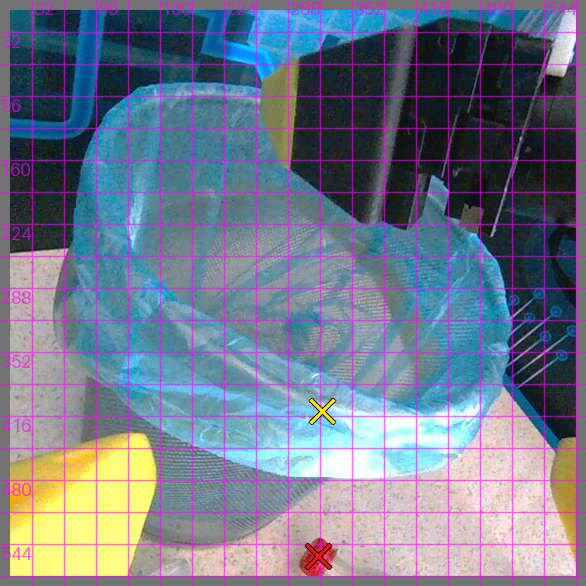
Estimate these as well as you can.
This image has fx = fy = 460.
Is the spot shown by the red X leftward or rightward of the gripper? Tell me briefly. My answer: left.
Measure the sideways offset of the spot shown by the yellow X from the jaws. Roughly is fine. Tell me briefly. Probably 12 millimetres left.
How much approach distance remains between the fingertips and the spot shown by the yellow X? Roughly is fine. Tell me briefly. Around 72 millimetres forward.
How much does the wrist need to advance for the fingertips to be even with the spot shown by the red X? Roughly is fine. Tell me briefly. Approximately 171 millimetres.
